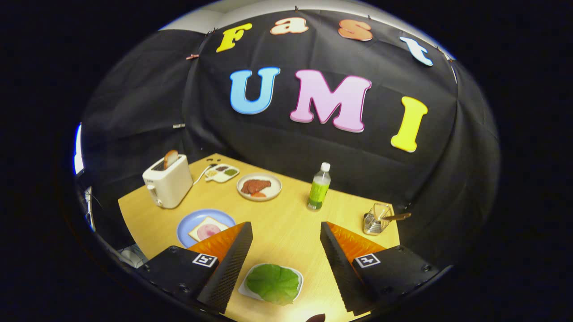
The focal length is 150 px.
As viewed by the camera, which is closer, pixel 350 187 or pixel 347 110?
pixel 347 110

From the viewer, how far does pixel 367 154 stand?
2.083ft

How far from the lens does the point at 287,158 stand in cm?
79.5

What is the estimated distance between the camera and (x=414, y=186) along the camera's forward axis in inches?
23.86

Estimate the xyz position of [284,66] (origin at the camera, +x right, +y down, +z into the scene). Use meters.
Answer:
(-0.033, -0.587, 0.578)

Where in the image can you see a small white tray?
(245, 288)

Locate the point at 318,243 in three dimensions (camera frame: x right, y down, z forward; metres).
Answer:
(0.087, 0.269, 0.389)

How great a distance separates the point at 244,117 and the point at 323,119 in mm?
449

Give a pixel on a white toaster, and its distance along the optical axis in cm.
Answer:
(169, 181), 38.7 cm

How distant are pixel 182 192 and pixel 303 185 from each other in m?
0.566

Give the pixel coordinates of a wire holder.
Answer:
(377, 219)

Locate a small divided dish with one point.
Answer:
(222, 173)

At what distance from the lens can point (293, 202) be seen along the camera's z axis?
59.3 cm

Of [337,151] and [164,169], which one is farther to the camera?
[337,151]

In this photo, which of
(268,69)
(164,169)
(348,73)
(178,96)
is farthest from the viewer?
(178,96)

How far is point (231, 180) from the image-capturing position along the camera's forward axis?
68.1cm

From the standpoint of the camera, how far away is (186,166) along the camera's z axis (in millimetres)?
523

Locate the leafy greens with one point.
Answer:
(273, 283)

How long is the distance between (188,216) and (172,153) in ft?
0.904

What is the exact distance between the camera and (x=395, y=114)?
51.0 cm

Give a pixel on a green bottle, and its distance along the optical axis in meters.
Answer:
(318, 186), 0.497 meters

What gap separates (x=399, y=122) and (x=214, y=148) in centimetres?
116.6

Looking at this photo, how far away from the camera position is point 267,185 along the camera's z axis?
66.7 centimetres
